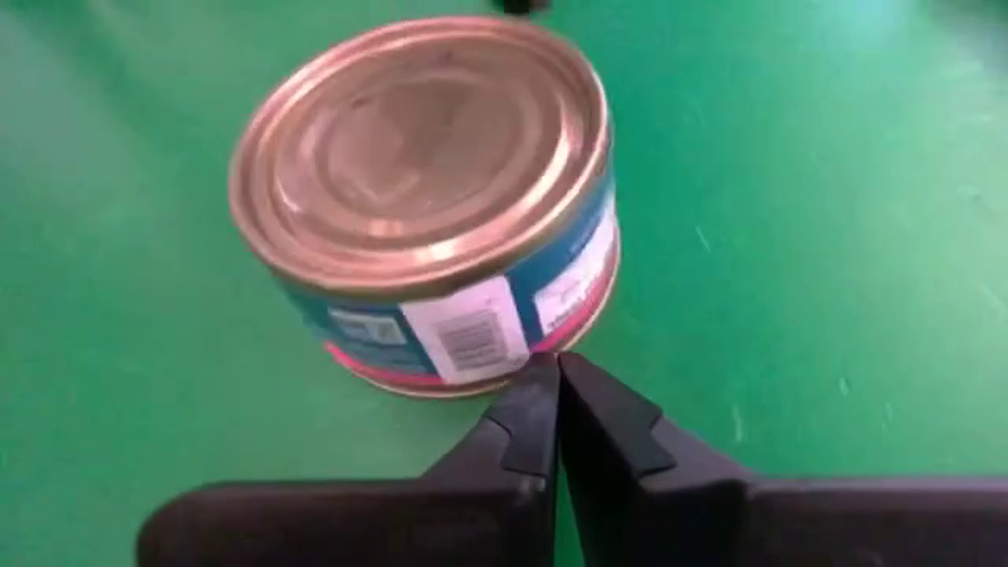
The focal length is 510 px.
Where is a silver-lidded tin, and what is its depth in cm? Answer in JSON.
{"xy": [426, 205], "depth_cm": 9.3}
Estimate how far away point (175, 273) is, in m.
0.150
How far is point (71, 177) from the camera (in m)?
0.182
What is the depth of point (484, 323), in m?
0.095
